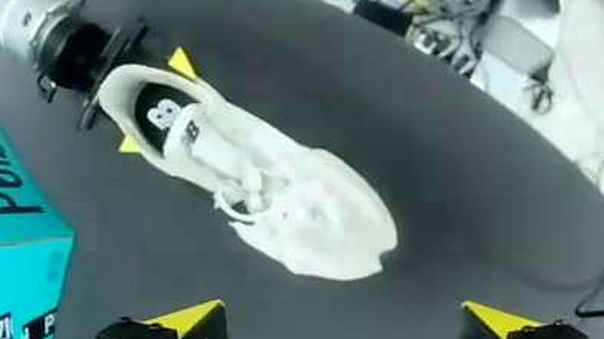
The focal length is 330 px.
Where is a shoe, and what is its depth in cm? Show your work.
Position in the image: (290, 199)
Edge pixels: (220, 210), (272, 126)
Size in the image = sqrt((272 - 220)^2 + (210 - 126)^2) = 99 px
Actual size: about 7.6 cm
Depth = focal length * actual size / size in the image = 330 * 7.6 / 99 = 25.3 cm
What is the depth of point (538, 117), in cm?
110.4
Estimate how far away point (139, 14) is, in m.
0.327
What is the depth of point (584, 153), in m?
1.105
